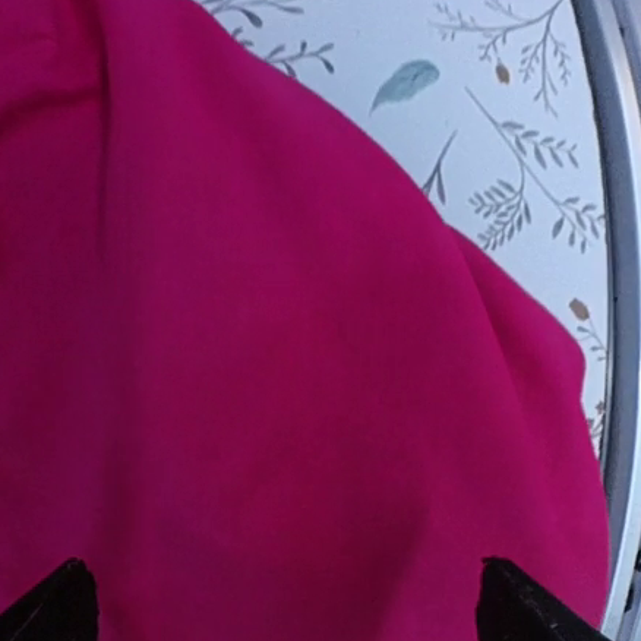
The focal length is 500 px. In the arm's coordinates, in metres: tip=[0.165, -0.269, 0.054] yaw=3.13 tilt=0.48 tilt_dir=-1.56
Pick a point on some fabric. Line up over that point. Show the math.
Fabric: pixel (158, 332)
Going straight down, the gripper lands at: (289, 522)
Offset right in the picture: about -0.037 m
Offset up in the picture: about 0.055 m
Picture right, in the arm's axes = (cos(yaw), sin(yaw)) = (cos(3.13), sin(3.13)) = (-1.000, 0.012)
Picture up, in the arm's axes = (-sin(yaw), cos(yaw)) = (-0.012, -1.000)
Move = offset right * picture right + offset up * picture up = -0.037 * (-1.000, 0.012) + 0.055 * (-0.012, -1.000) = (0.036, -0.055) m
New position = tip + move = (0.165, -0.269) + (0.036, -0.055) = (0.201, -0.324) m
Distance to move = sqrt(0.036^2 + (-0.055)^2) = 0.066 m
Already lined up (within 0.02 m)? 0.066 >= 0.02, so no
